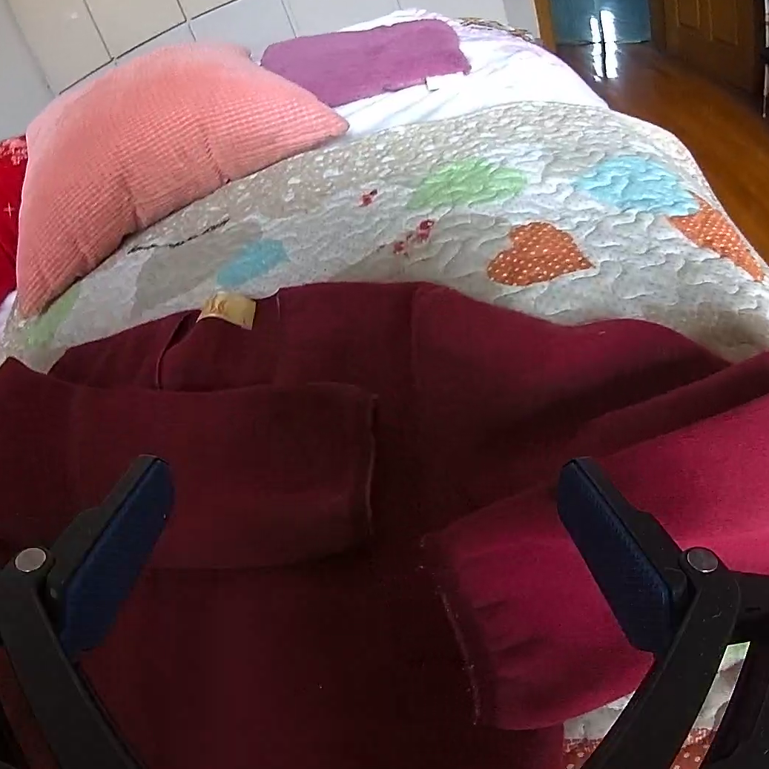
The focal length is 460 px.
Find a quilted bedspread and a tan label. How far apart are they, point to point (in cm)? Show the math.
Quilted bedspread: pixel (503, 221), depth ~ 29.1 cm
Tan label: pixel (228, 311), depth ~ 28.2 cm
Difference in the image plane ~ 19.0 cm
Depth difference = 29.1 - 28.2 = 0.9 cm
Straight-line distance = sqrt(difference in the image plane**2 + depth difference**2) = sqrt(19.0**2 + 0.9**2) = 19.0 cm
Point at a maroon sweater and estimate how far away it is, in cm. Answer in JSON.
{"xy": [281, 547], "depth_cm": 16.4}
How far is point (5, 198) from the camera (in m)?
0.521
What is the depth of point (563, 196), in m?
0.294
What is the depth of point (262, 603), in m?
0.155
